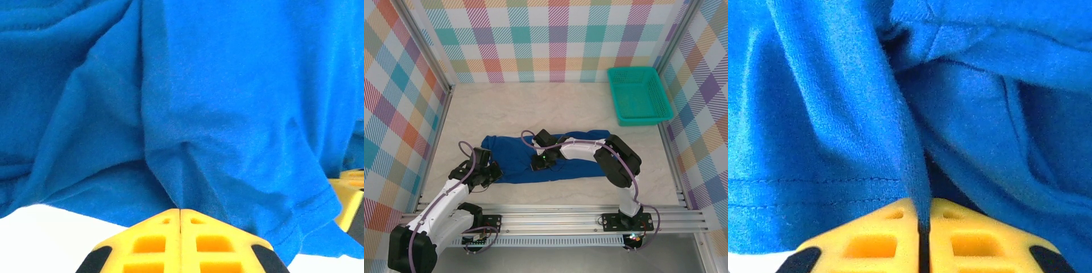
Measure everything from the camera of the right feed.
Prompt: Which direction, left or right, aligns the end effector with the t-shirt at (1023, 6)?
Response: Right for the t-shirt at (1023, 6).

